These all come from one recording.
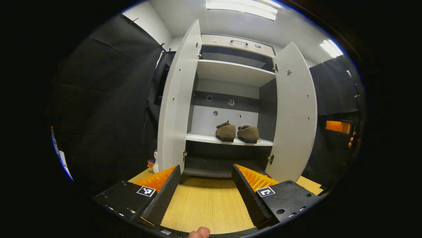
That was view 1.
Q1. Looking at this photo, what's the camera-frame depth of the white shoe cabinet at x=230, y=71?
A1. about 554 mm

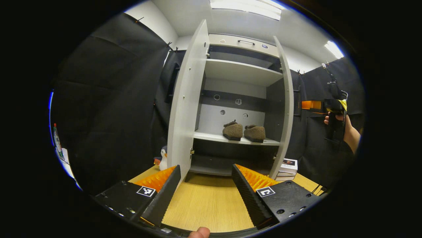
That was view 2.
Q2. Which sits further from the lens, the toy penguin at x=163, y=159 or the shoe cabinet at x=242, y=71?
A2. the toy penguin

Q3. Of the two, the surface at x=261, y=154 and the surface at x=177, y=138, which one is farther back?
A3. the surface at x=261, y=154

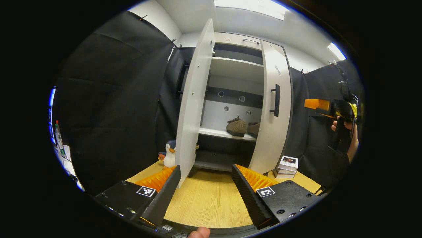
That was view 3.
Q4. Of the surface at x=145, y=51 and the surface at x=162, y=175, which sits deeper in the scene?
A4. the surface at x=145, y=51

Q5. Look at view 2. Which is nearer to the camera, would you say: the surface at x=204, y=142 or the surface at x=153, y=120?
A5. the surface at x=204, y=142

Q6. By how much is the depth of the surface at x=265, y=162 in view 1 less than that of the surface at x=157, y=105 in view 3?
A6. 487 mm

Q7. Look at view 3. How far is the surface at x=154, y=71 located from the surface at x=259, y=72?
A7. about 963 mm

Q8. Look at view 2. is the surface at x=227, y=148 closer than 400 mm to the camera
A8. no

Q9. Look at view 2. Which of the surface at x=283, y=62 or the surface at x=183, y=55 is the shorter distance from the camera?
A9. the surface at x=283, y=62

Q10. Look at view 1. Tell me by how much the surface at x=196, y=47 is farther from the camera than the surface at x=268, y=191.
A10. about 324 mm

